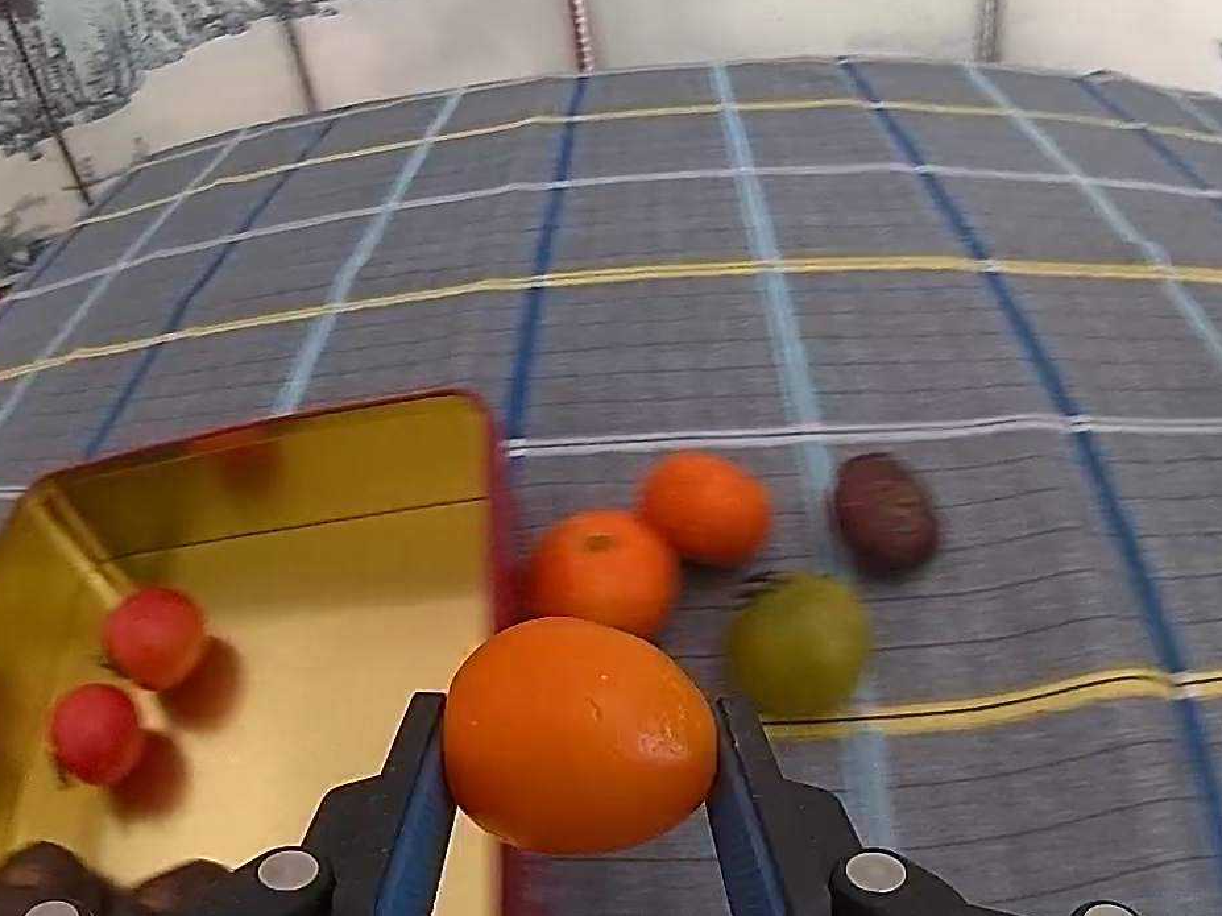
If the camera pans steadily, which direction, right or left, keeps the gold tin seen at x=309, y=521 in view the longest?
Left.
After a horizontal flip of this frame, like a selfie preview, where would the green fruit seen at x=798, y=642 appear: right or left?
Left.
